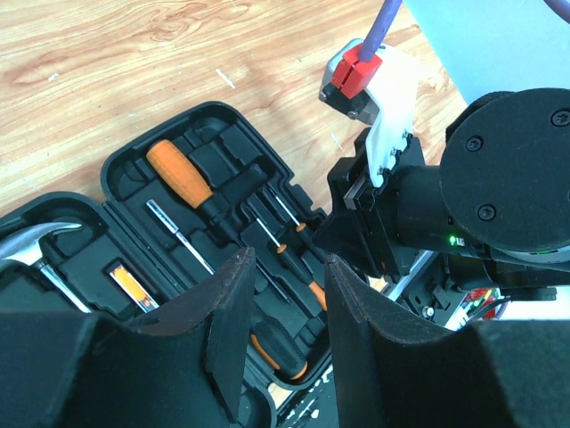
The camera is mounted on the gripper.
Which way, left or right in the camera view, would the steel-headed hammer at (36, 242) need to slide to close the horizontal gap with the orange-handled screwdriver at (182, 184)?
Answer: right
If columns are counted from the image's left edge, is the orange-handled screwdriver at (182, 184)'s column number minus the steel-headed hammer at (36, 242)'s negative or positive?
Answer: positive
